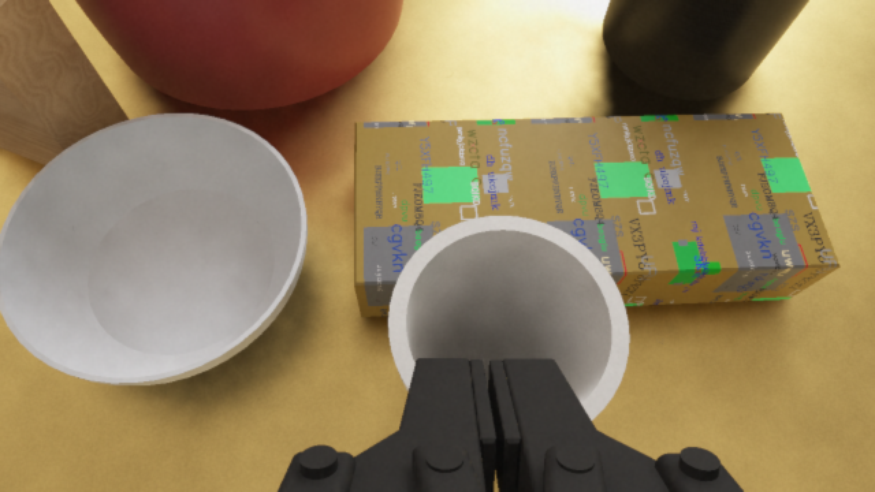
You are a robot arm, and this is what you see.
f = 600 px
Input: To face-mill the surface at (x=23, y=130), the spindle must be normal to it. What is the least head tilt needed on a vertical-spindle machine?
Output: 90°.
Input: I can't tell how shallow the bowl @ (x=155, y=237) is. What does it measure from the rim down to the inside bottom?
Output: 27 mm.
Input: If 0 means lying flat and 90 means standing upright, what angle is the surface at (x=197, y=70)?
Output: 85°.
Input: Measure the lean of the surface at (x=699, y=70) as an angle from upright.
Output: 2°.
